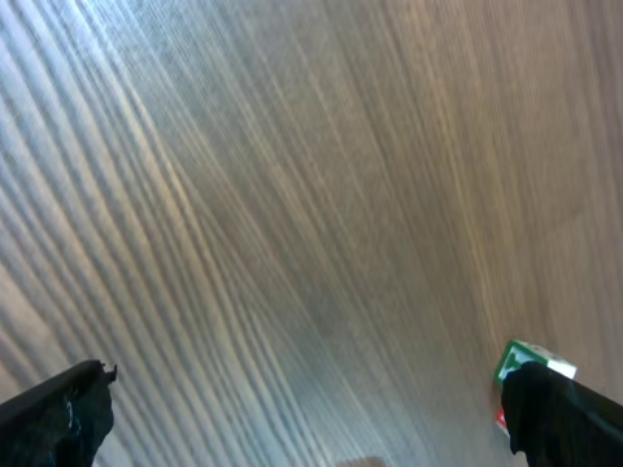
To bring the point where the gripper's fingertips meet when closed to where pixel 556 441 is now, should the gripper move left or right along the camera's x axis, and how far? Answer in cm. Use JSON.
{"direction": "right", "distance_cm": 4.7}

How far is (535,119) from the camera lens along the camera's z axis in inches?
9.45

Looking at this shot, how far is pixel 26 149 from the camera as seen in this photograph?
14.9 cm

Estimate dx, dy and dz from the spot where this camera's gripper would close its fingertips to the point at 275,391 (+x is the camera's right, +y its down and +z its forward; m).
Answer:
(-0.018, 0.045, 0.117)

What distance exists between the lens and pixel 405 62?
0.199 m

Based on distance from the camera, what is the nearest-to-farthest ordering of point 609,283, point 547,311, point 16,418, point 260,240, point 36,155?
point 16,418
point 36,155
point 260,240
point 547,311
point 609,283

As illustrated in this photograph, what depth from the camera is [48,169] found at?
6.03 inches

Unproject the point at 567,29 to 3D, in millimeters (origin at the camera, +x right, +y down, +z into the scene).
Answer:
(145, -116, 235)

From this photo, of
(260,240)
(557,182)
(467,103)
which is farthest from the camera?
(557,182)

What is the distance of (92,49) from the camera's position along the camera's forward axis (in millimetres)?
150

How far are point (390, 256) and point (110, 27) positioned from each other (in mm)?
158

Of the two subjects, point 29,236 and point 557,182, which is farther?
point 557,182

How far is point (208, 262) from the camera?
0.602ft

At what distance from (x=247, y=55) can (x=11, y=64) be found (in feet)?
0.269

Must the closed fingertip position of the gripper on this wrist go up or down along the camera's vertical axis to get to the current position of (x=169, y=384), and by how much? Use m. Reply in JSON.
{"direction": "down", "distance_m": 0.034}

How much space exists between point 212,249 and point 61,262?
0.057m

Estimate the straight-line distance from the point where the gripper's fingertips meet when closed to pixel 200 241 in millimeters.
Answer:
102

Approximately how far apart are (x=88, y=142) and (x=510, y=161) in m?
0.214

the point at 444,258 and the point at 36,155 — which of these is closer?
the point at 36,155

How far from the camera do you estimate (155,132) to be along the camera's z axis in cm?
16.4

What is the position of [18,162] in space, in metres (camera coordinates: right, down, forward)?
(-0.104, -0.025, 0.149)

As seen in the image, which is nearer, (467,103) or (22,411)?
(22,411)

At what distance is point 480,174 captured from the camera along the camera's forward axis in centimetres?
23.3

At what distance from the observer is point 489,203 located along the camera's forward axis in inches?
9.46

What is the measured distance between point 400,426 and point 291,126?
18.7 centimetres

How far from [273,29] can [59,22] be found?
0.077m

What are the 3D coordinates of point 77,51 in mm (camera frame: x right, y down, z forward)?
(-83, -64, 149)
